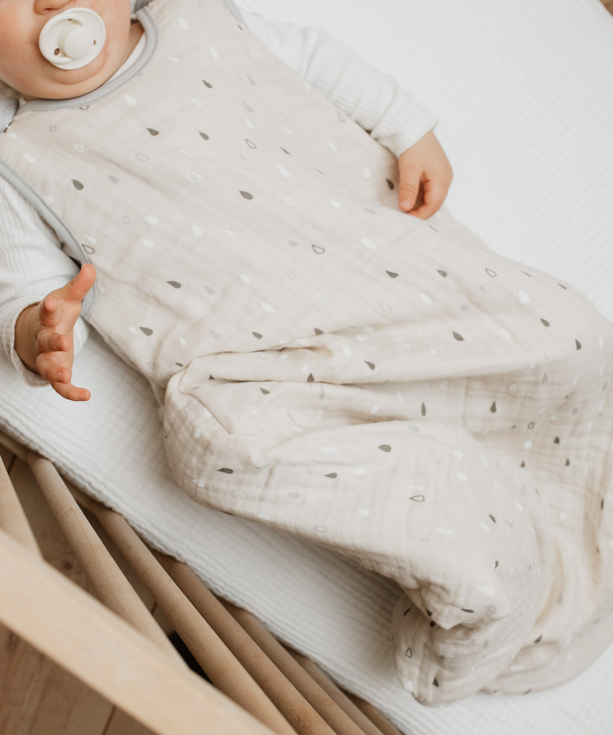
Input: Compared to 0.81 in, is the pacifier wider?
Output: Yes.
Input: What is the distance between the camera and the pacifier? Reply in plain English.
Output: It's roughly 21.6 in from the lens.
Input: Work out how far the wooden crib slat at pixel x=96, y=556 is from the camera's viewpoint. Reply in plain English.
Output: Approximately 20.1 in.
